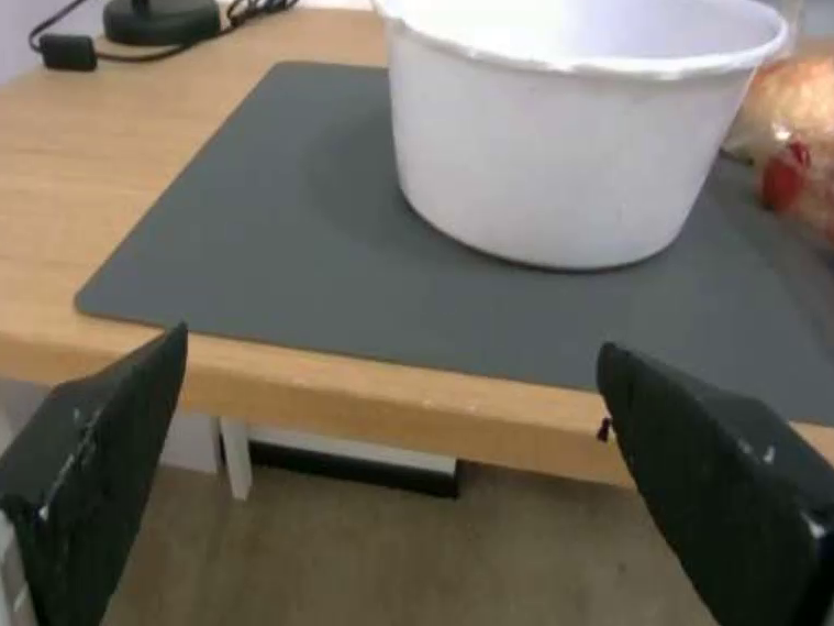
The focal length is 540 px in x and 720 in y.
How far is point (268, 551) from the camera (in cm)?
111.3
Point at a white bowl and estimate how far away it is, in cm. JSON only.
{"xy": [567, 99], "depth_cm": 25.3}
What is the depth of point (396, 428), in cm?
24.7
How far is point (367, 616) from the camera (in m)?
1.021
